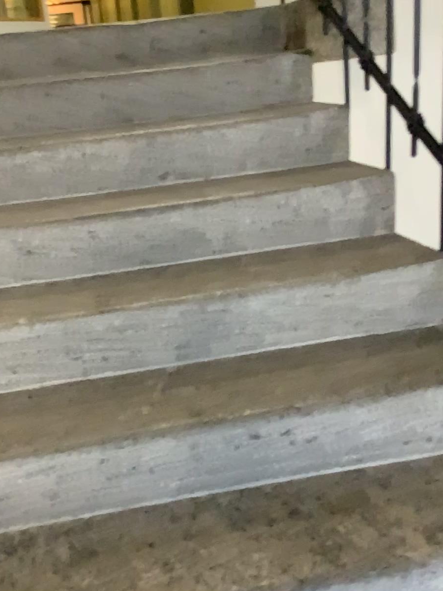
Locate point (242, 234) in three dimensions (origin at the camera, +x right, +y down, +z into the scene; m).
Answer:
(0.05, -0.15, 1.95)

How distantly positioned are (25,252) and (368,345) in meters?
0.83

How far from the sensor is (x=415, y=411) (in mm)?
1508

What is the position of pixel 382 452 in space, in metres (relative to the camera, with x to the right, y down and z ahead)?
(0.31, 0.30, 1.51)

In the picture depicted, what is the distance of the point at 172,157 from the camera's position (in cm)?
218

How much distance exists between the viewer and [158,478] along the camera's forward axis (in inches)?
55.7

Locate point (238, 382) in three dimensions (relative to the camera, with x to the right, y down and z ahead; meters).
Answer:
(0.04, 0.18, 1.56)

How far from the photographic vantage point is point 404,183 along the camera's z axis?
271cm

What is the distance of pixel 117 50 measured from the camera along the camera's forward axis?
261 cm

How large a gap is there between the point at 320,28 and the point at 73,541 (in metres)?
1.79

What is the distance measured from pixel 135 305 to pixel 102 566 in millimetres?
592

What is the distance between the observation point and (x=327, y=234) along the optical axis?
201 centimetres

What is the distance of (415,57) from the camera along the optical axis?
2314mm

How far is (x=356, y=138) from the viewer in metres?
2.33

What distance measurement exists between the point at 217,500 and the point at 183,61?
1.66 meters

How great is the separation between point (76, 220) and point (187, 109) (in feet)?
2.32

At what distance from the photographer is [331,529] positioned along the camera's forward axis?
1.31m
